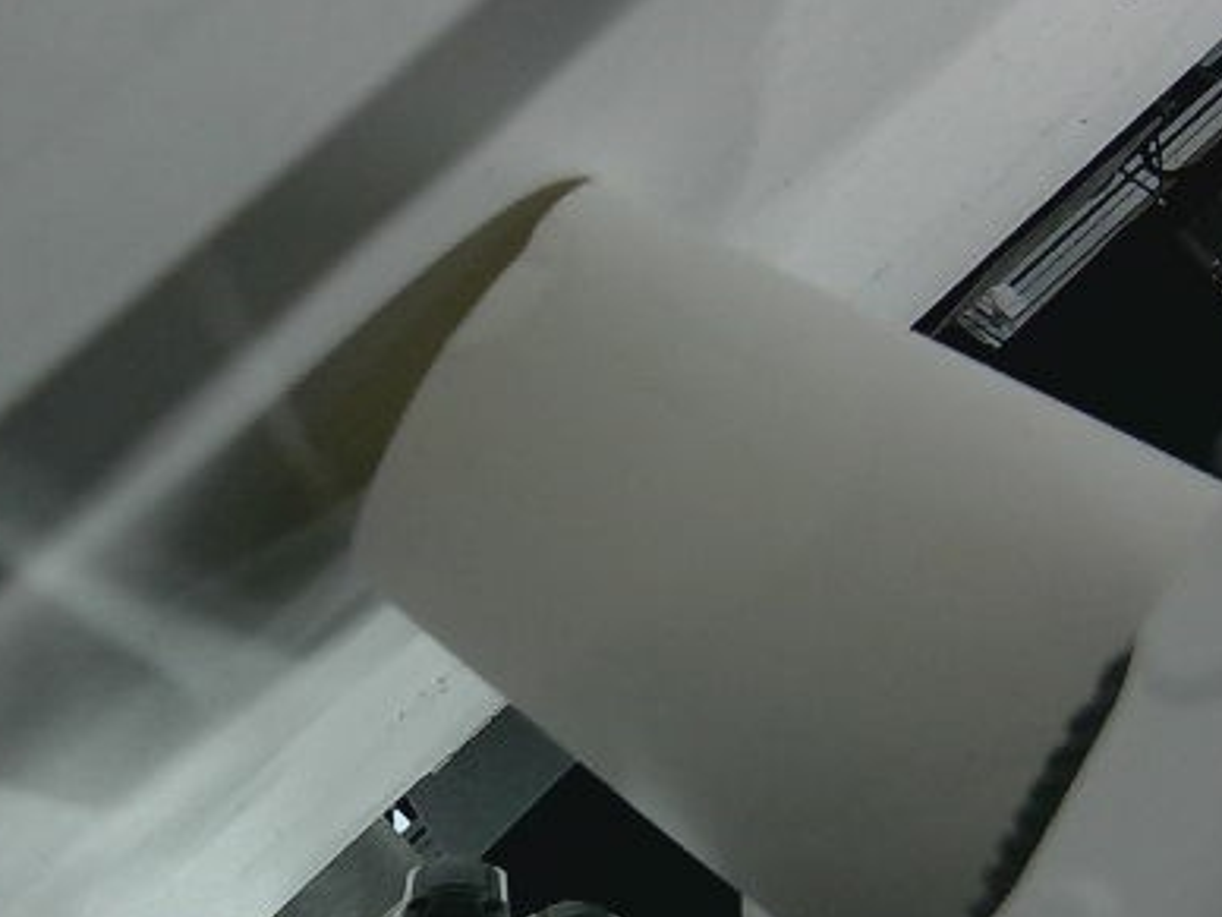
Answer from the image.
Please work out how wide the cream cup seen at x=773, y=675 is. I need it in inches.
2.6 inches.
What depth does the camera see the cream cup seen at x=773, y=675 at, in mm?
124 millimeters.
